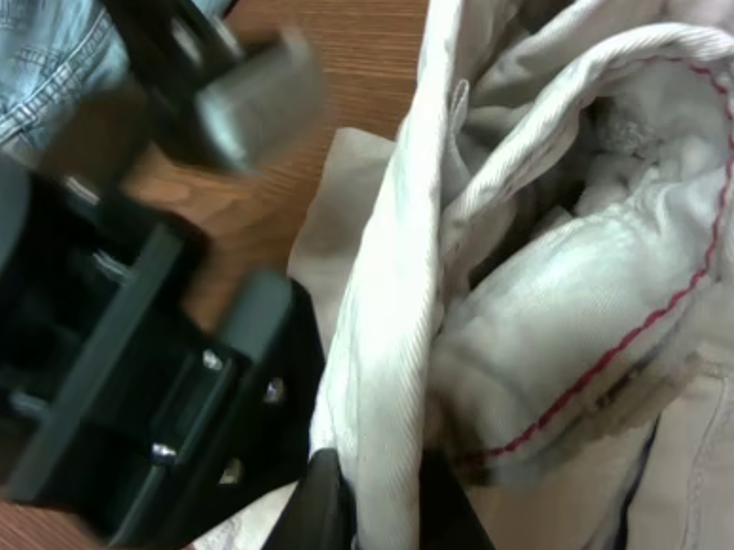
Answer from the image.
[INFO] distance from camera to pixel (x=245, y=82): 0.163 metres
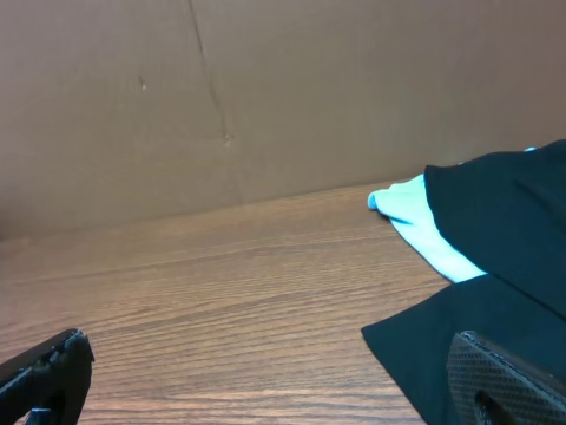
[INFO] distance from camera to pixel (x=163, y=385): 0.329 metres
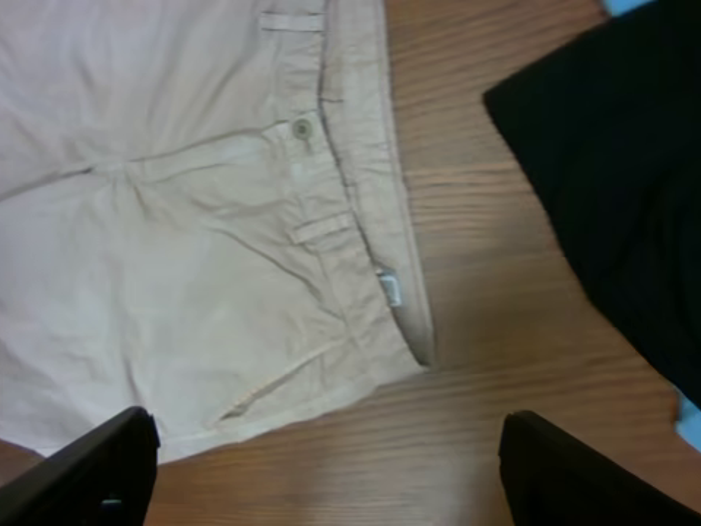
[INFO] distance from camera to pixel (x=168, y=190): 0.439 metres
